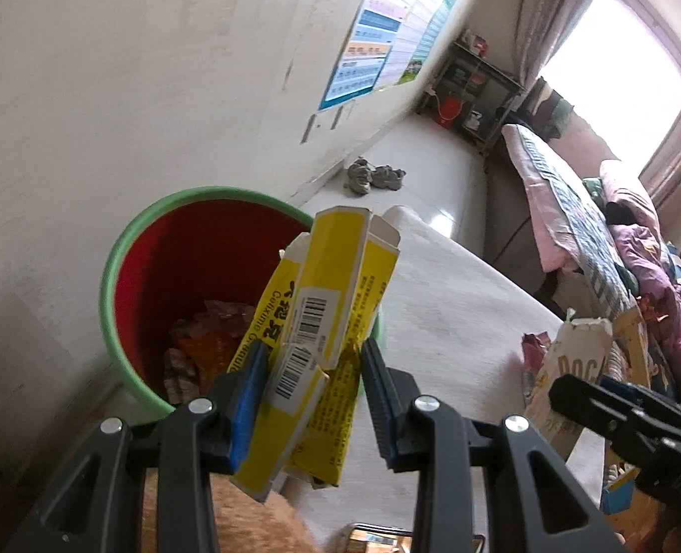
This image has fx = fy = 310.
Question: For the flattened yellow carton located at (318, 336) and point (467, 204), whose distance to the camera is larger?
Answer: Point (467, 204), by depth.

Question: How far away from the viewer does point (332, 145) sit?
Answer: 95.6cm or so.

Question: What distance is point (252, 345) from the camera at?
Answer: I'd estimate 11.0cm.

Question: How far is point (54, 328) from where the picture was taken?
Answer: 27.3cm from the camera.

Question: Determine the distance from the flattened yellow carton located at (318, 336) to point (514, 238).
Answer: Just about 112.8cm.

